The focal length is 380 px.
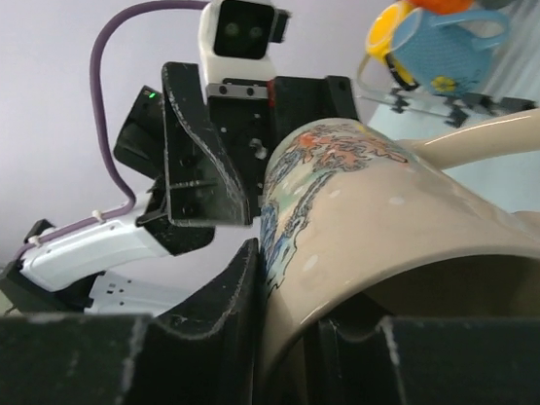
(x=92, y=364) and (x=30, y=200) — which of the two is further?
(x=30, y=200)

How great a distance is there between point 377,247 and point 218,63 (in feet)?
0.769

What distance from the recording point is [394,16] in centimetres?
51.5

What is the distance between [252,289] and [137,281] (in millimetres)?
495

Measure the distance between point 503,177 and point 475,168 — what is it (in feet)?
0.146

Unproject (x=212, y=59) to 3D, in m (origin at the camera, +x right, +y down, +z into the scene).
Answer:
(-0.042, -0.104, 0.279)

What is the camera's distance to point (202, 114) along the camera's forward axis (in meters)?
0.226

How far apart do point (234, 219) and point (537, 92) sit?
0.407 metres

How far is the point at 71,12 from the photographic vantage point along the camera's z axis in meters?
0.637

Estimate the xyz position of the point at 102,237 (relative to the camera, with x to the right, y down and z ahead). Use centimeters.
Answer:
(-17.7, 3.7, 40.9)

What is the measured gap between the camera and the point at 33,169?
72.6cm

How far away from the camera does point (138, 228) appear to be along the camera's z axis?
1.267 ft

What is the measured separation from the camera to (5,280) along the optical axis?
17.36 inches

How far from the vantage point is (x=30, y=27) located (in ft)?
2.095

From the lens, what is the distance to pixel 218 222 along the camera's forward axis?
20.0 centimetres

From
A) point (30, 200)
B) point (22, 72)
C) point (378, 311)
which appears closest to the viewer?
point (378, 311)

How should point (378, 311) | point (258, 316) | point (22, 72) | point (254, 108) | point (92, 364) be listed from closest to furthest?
point (92, 364)
point (378, 311)
point (258, 316)
point (254, 108)
point (22, 72)

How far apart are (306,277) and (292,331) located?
0.042 ft

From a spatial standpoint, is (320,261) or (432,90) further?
(432,90)

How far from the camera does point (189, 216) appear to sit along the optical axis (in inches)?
8.82

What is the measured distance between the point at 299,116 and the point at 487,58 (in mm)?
288

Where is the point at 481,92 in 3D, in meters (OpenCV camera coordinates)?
(0.250, -0.131, 0.437)

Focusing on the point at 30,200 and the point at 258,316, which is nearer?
the point at 258,316
